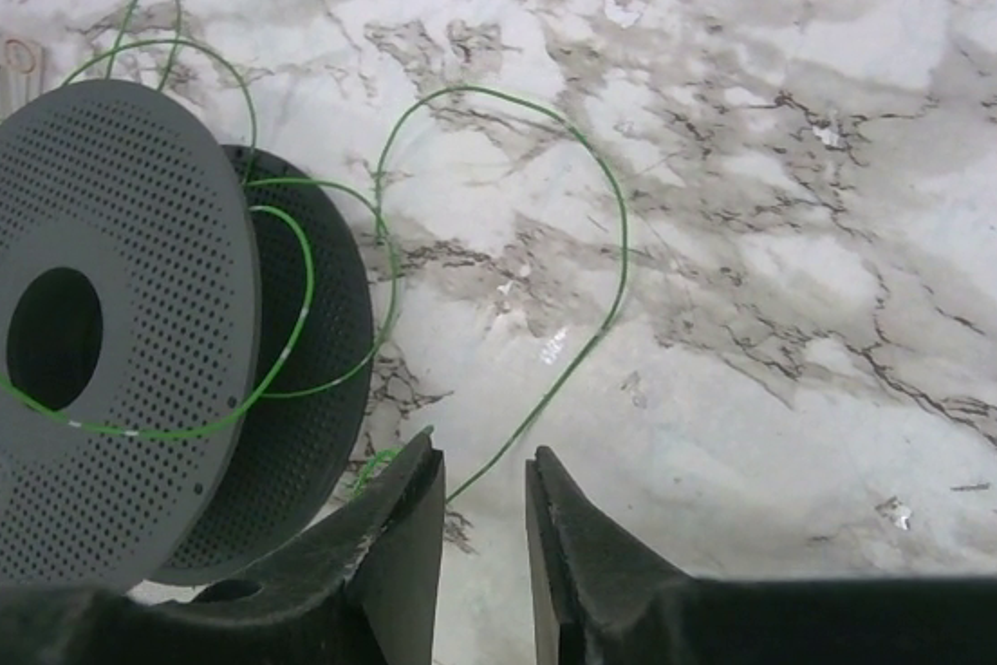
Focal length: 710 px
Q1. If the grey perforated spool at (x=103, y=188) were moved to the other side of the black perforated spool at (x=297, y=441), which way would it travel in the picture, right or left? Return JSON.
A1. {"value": "right"}

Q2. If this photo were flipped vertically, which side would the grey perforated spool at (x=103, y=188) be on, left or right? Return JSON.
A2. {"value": "left"}

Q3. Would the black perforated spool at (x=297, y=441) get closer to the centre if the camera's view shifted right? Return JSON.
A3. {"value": "no"}

